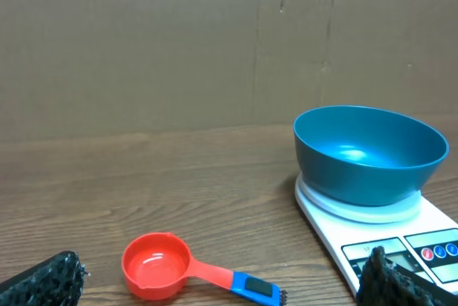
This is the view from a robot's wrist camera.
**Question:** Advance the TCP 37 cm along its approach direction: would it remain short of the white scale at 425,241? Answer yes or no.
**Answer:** No.

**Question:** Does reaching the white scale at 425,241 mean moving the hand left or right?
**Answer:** Right.

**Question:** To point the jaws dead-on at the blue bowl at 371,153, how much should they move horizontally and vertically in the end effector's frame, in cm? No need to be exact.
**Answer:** 21 cm right, then 10 cm down.

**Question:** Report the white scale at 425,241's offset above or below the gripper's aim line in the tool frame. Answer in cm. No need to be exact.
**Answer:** 14 cm down.

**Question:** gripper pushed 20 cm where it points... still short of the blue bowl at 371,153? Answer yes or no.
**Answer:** Yes.

